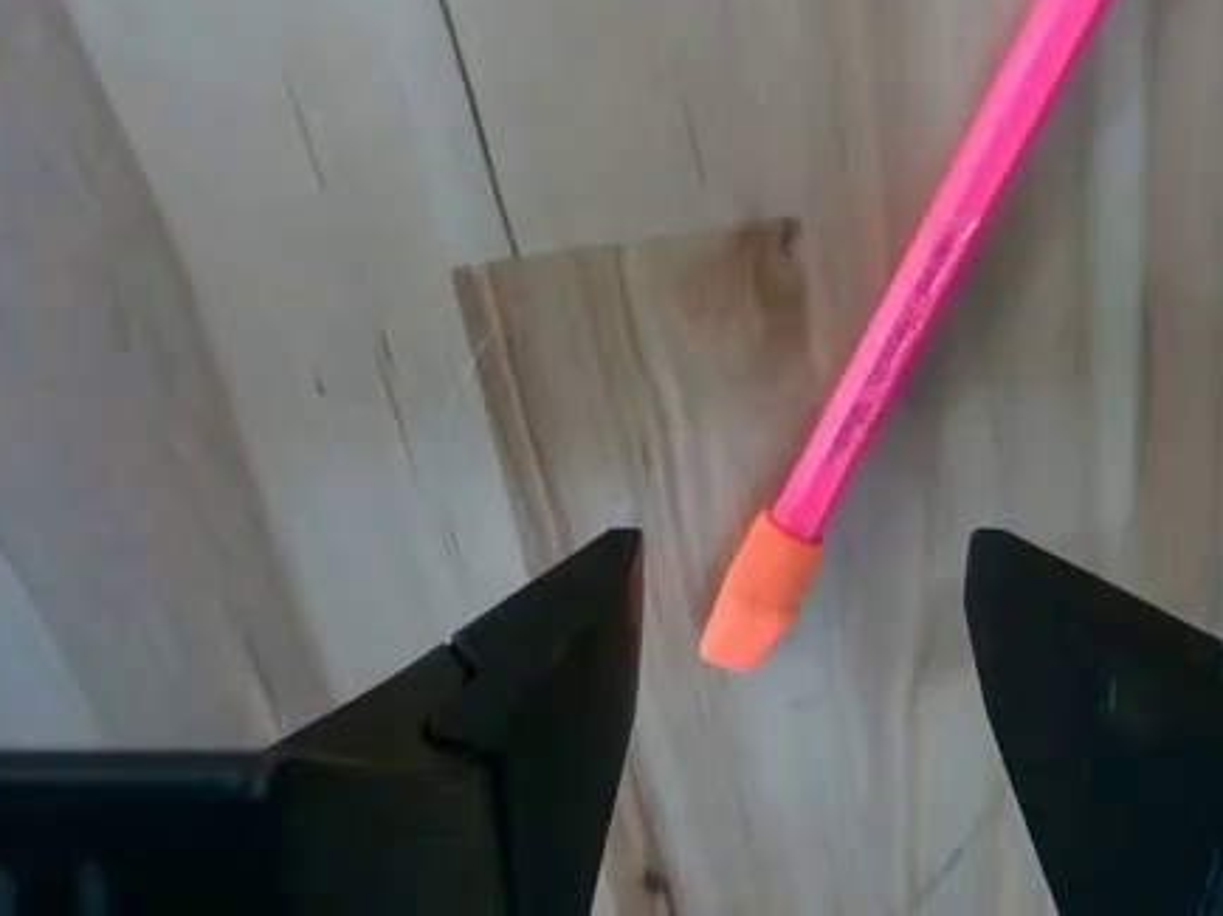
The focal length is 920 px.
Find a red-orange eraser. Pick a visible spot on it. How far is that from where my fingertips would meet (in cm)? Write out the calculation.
Where the fingertips would meet: at (823, 577), depth ≈ 11.0 cm
Red-orange eraser: at (773, 565), depth ≈ 13.3 cm
Ahead = object depth - fingertip depth = 13.3 - 11.0 = 2.3 cm
Right of the fingertips ≈ -0.5 cm
Down from the fingertips ≈ 0.2 cm
Total distance = √(ahead² + right² + down²) = √(2.3² + (-0.5)² + 0.2²) = 2.4 cm
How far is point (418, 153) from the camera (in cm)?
11.2
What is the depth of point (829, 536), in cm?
13.7
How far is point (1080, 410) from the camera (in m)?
0.133
